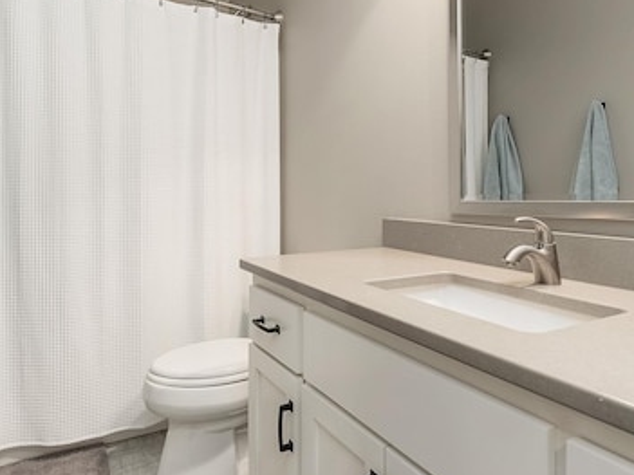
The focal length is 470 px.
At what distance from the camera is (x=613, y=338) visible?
653mm

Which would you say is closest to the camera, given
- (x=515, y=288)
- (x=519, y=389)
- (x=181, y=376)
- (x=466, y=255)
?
(x=519, y=389)

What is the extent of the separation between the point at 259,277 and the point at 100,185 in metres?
0.97

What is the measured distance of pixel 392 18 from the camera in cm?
152

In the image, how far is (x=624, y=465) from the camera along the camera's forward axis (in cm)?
49

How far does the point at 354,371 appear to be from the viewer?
90 centimetres

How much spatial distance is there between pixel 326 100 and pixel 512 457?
1.59 m

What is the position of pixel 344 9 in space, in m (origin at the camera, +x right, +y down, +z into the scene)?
(0.10, -0.89, 1.74)

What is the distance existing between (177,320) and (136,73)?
3.53 feet

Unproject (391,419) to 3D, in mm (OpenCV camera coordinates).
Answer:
(122, 295, 813)

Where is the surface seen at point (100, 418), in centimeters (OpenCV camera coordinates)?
(-87, 71, 197)

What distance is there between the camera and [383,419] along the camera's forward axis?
0.83 metres

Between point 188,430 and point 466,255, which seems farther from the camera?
point 188,430

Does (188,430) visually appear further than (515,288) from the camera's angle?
Yes

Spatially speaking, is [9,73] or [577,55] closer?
[577,55]

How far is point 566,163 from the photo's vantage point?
1.10 metres

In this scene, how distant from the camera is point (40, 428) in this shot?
1.89 m

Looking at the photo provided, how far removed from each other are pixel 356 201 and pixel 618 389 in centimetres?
133

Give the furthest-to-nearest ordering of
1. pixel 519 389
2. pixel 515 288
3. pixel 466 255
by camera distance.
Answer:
pixel 466 255 > pixel 515 288 > pixel 519 389

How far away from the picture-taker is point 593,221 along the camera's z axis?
3.43ft

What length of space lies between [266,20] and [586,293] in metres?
1.92

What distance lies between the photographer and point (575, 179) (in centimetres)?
108

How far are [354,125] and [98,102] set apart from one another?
104cm
